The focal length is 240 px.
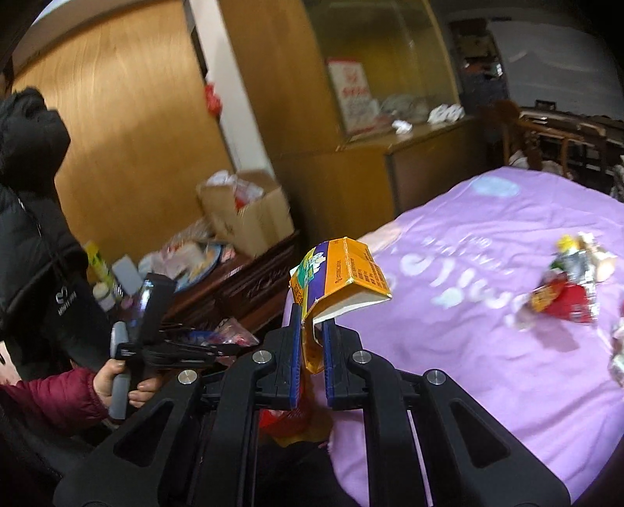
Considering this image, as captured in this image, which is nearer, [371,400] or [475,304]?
[371,400]

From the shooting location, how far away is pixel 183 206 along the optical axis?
99.0 centimetres

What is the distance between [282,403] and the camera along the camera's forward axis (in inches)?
2.55

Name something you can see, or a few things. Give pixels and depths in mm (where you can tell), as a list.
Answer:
- purple cloth (487,312): 245 mm
- torn orange carton (339,281): 103 mm
- red packet (561,304)

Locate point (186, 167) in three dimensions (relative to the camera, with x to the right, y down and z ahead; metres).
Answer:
(-0.582, -0.375, 0.949)

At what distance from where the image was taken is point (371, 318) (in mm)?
315

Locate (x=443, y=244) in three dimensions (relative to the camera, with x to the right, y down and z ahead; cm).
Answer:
(23.7, -0.9, 39.1)

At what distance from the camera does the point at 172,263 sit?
2.394ft

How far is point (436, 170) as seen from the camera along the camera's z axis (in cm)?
65.3

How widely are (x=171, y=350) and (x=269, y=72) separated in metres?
0.78

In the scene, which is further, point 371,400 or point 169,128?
point 169,128

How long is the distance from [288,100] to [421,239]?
55.2cm

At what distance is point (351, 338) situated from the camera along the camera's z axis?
3.61 inches

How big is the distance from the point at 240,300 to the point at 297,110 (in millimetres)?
649

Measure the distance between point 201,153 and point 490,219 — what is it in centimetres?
113.3

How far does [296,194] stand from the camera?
87.3 cm

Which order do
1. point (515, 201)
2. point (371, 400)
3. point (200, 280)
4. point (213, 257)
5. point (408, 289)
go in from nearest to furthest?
point (371, 400) → point (408, 289) → point (515, 201) → point (200, 280) → point (213, 257)

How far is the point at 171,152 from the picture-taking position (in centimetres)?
88.2
